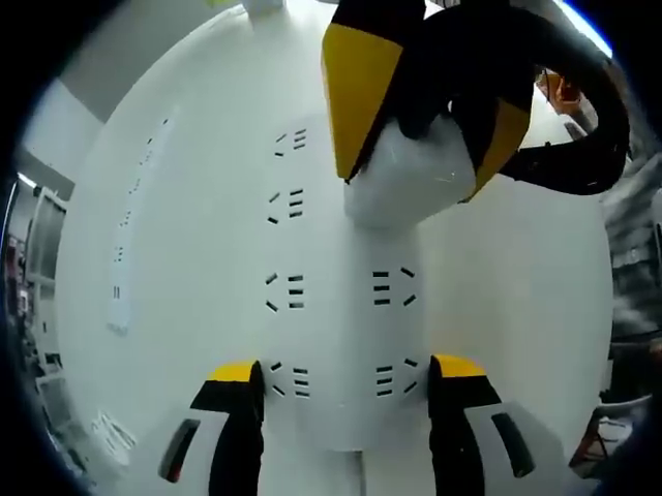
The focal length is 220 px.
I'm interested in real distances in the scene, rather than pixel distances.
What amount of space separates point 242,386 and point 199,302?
0.072 m

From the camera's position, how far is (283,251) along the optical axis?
0.327 feet

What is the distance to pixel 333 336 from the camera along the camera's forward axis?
0.091m

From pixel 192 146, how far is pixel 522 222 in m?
0.287

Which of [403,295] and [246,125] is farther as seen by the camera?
[246,125]

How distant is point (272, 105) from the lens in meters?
0.143

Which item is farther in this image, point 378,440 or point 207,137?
point 207,137

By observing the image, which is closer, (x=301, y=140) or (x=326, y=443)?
(x=326, y=443)

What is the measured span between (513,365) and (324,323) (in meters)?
0.152

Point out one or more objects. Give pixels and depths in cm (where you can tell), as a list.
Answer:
- white worktop (186, 258): 12.2 cm
- charger (409, 176)
- power strip (341, 310): 9.3 cm

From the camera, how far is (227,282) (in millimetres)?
119

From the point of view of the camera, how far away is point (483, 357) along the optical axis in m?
0.117

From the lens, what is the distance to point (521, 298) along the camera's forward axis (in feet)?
0.399

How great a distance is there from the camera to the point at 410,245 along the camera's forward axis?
9.8cm

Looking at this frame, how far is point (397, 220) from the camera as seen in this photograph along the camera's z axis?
0.089m

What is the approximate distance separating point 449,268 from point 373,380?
0.084 m

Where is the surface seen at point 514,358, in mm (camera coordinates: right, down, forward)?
(133, 75, 115)

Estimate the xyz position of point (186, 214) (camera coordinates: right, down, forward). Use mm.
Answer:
(-112, -33, 128)
